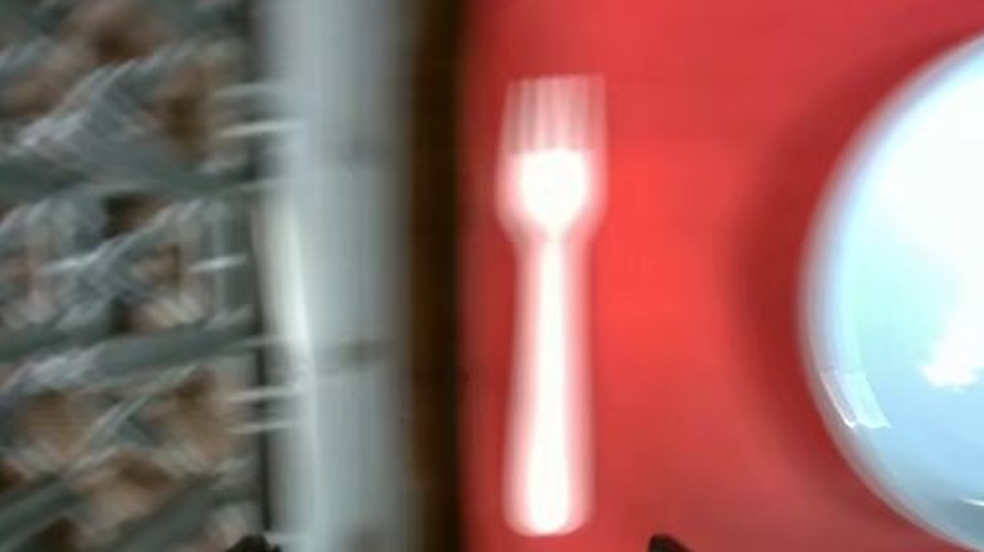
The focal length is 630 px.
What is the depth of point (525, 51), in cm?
21.3
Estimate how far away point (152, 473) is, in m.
0.226
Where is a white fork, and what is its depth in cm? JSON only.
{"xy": [551, 303], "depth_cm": 21.7}
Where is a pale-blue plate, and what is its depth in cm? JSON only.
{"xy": [969, 285], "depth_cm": 22.0}
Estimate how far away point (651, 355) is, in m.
0.226
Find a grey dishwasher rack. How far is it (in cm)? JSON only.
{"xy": [55, 326], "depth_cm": 21.1}
